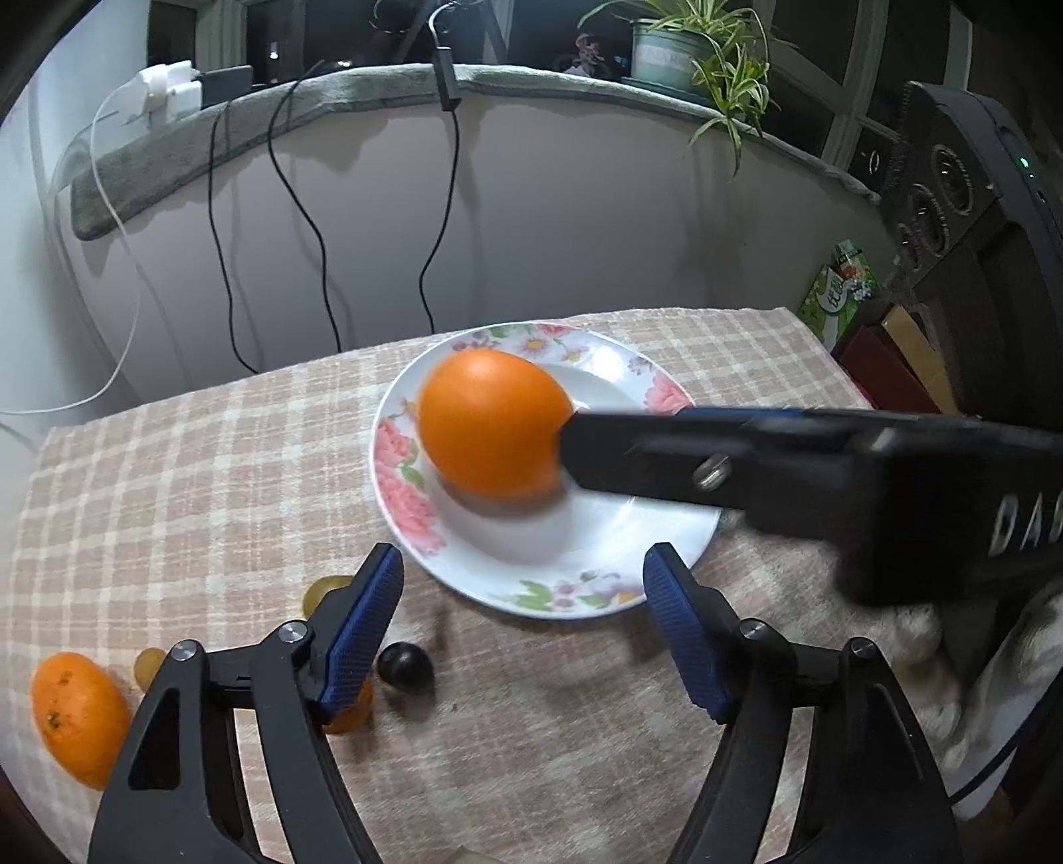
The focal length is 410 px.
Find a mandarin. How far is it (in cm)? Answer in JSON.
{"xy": [492, 415], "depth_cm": 15.2}
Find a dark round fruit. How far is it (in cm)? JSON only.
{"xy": [404, 664], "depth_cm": 13.7}
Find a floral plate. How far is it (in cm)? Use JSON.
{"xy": [566, 556], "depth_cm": 18.5}
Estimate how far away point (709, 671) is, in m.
0.068
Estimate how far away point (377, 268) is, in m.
0.398
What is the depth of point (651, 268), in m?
0.520
